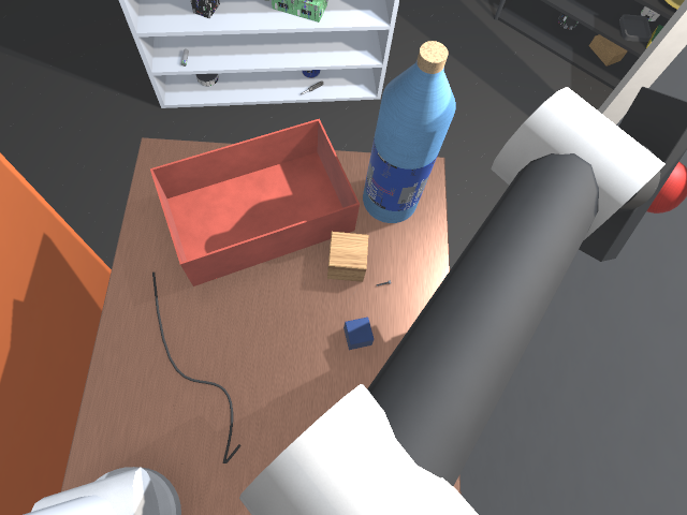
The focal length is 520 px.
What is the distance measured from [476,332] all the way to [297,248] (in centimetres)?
53.1

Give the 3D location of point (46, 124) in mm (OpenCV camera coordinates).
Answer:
(-1121, -501, 1938)

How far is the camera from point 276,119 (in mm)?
2014

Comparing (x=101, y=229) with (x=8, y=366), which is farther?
(x=101, y=229)

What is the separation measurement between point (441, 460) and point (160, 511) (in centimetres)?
49.7

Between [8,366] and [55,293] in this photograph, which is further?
[55,293]

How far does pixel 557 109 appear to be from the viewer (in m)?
0.35

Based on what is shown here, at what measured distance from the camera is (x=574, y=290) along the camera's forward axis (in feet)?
2.91

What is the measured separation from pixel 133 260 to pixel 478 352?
0.63 m

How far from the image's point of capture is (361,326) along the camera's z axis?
70.8 cm

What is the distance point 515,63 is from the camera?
86.80 inches

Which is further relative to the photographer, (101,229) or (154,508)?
(101,229)

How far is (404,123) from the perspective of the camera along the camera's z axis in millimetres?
594

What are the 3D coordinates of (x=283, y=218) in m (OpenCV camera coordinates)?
(-0.092, -0.061, 0.798)

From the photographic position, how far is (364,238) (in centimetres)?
73.7

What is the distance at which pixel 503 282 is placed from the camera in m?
0.28

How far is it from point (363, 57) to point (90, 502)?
5.780 ft
